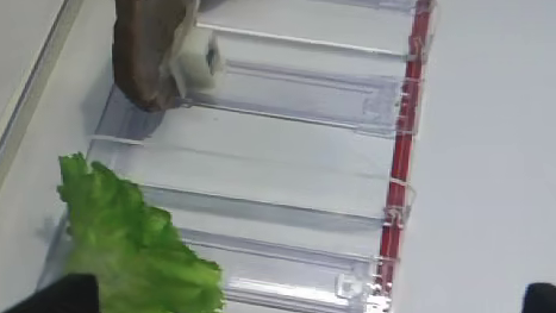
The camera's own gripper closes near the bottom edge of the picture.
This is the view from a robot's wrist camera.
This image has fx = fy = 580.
<question>Is the lettuce bin located at [293, 280] leftwards compared to the claw? Answer yes or no.</question>
<answer>yes</answer>
<question>Project the fingertip-to-lettuce bin located at [293, 280] vector onto the approach axis: how long is it, in centimetres? Leave out the unit.</question>
<answer>17.4</answer>
